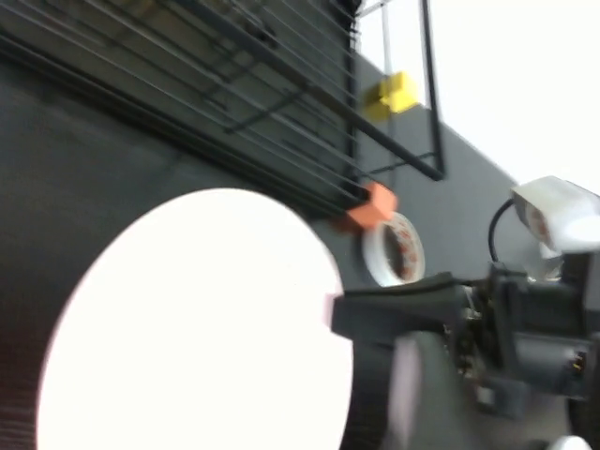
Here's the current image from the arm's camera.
the plate at x=188, y=320 camera distance (mm) ... 273
distance camera to the spot at x=570, y=95 (mm) ... 868
viewer distance to the orange block at x=370, y=204 (mm) ... 642
the rack at x=235, y=84 depth (mm) ... 568
spatial distance the rack at x=235, y=84 to the plate at x=188, y=320 (mm) ... 351
the spot at x=197, y=322 z distance from camera (mm) ... 278
the spot at x=123, y=40 distance to camera (mm) ... 472
